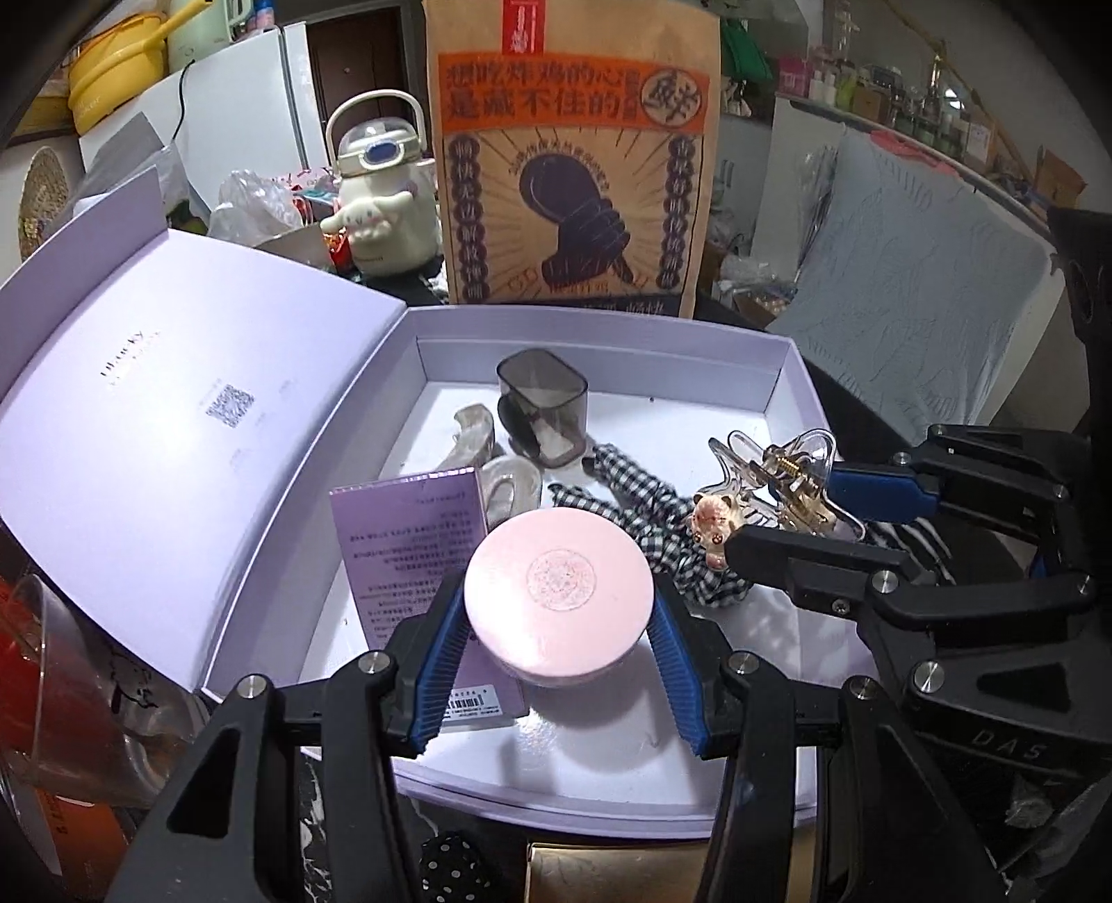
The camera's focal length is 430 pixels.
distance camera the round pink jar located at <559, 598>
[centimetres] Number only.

10.2

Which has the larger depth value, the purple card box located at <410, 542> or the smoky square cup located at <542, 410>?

smoky square cup

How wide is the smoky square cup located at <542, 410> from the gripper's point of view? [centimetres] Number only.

4.3

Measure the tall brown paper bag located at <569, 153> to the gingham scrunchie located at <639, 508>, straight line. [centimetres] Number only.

17.8

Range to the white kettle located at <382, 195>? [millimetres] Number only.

297

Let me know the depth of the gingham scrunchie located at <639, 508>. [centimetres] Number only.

17.8

